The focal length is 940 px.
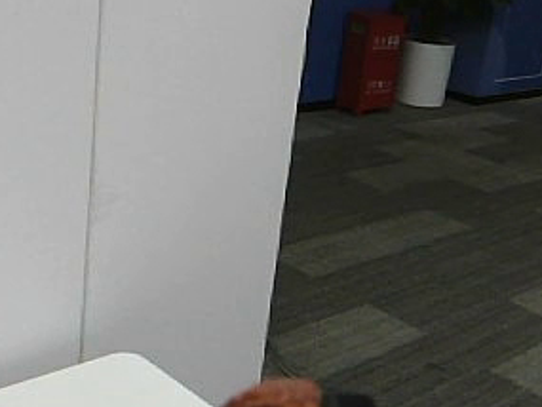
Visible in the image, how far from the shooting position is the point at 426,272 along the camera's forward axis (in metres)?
3.471

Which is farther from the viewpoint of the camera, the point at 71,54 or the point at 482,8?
the point at 482,8

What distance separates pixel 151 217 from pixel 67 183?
15.7cm

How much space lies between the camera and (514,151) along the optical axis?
513.9 centimetres

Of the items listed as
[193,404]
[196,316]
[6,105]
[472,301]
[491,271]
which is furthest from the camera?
[491,271]

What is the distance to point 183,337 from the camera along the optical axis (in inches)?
55.17

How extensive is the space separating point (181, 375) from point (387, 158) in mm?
3451

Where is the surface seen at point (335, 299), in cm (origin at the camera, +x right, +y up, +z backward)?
(22.1, -32.9, -319.5)

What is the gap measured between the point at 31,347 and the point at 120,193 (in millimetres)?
222

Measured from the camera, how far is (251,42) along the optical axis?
1.311m

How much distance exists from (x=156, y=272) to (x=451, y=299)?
7.028ft

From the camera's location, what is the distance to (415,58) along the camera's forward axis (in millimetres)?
5775

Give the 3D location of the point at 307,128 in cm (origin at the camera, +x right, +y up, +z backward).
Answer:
(20.1, 41.6, -518.5)

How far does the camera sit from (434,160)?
4.847 m

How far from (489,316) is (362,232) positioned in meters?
0.760

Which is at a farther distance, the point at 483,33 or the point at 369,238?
the point at 483,33

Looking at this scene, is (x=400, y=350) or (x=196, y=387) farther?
(x=400, y=350)

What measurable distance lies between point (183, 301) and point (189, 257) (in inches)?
2.78

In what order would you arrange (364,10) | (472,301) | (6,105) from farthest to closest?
(364,10) → (472,301) → (6,105)

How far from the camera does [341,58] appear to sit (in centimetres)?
558.0

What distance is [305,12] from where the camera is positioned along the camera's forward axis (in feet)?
4.521

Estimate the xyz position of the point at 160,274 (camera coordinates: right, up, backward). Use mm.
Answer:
(-154, -100, -1319)

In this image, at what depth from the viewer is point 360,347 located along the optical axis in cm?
290.1
